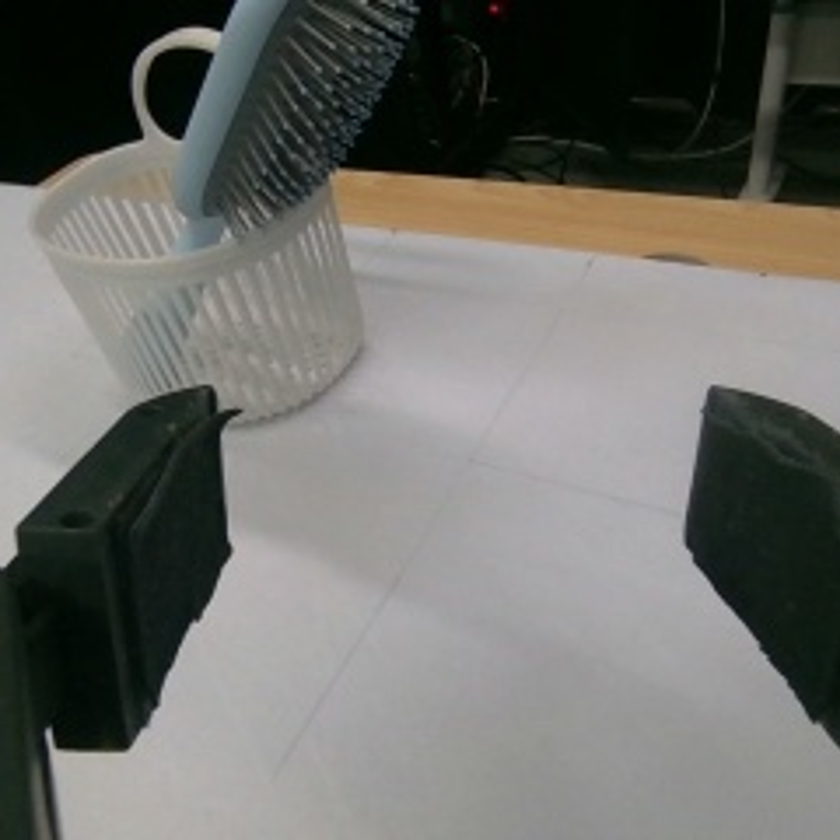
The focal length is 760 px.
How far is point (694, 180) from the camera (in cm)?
166.3
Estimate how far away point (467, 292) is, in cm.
38.3
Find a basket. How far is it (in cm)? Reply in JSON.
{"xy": [232, 316], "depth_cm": 29.5}
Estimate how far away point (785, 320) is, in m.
0.33
